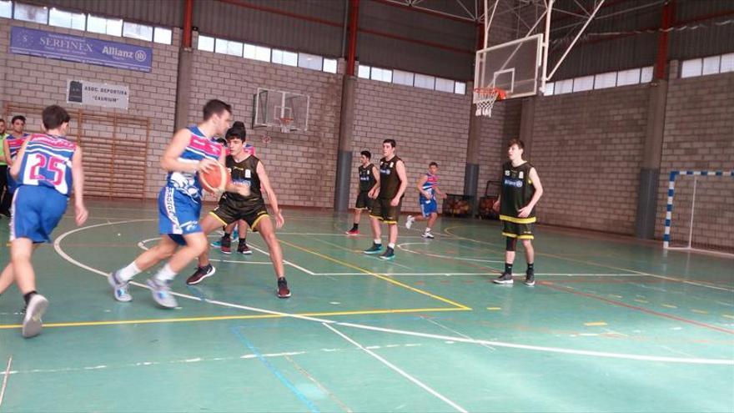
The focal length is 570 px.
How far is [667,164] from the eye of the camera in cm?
1966

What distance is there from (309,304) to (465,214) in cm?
2058

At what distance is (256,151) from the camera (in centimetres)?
2269

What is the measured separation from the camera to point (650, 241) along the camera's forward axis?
62.8 feet

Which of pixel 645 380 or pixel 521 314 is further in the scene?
pixel 521 314

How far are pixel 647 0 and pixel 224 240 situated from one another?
1883 centimetres

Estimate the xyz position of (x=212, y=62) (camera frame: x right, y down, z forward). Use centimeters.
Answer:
(-592, -549, 2166)

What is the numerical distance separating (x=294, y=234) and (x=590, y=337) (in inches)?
336

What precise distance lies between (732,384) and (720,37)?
1804cm

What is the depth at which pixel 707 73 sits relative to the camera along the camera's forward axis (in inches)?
741

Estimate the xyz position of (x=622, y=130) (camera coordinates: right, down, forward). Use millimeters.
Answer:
(9641, -2863, 21359)

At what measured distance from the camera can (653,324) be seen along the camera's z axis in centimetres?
594

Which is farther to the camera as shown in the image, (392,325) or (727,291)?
(727,291)

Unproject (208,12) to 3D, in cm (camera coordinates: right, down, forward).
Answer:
(-599, -729, 2134)

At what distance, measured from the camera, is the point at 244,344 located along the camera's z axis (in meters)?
4.25

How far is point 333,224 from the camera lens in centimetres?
1644

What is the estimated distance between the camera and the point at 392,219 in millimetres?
9680

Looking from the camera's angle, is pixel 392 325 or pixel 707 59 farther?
pixel 707 59

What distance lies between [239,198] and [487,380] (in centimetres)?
376

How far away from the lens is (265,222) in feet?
20.4

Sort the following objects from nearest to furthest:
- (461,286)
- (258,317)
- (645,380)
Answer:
1. (645,380)
2. (258,317)
3. (461,286)

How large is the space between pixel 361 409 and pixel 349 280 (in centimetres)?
416

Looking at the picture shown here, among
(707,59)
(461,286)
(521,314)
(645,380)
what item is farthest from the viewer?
(707,59)
